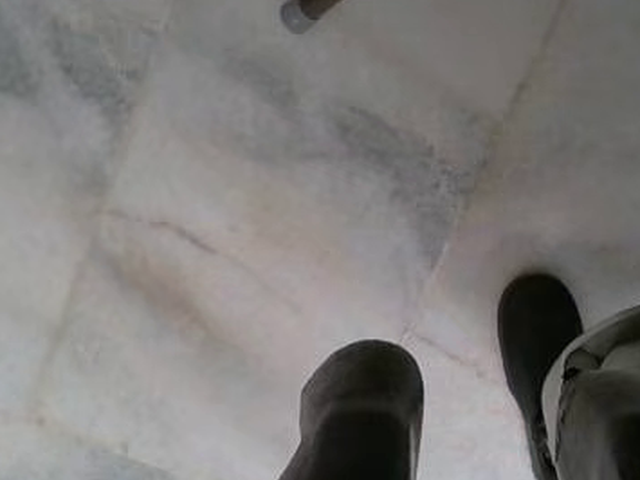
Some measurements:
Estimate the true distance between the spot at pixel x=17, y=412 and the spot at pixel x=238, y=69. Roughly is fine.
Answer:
35 cm
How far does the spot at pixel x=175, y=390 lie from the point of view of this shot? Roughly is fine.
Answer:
64 cm
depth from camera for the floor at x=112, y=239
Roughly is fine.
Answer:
65 cm
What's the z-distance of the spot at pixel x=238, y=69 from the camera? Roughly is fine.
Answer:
62 cm
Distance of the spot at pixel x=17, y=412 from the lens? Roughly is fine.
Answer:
67 cm
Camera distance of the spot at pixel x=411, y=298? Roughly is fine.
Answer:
61 cm
